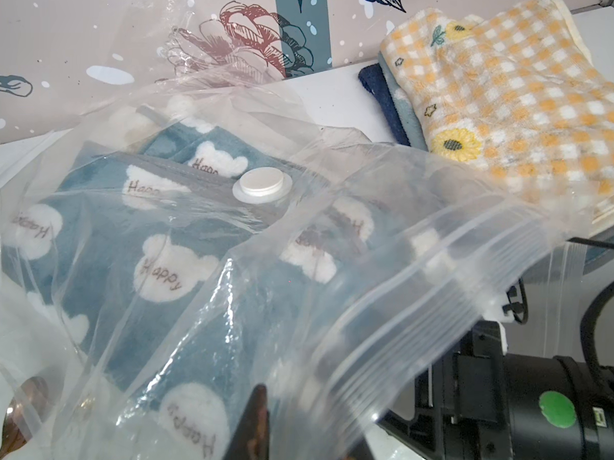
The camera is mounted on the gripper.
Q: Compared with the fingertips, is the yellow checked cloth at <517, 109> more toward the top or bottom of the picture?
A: Top.
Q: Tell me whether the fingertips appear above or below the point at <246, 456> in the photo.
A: Above.
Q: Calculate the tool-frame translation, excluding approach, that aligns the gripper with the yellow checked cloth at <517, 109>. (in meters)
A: Right by 0.231 metres; up by 0.008 metres.
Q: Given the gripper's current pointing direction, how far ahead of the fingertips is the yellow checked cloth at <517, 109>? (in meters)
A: 0.292 metres.
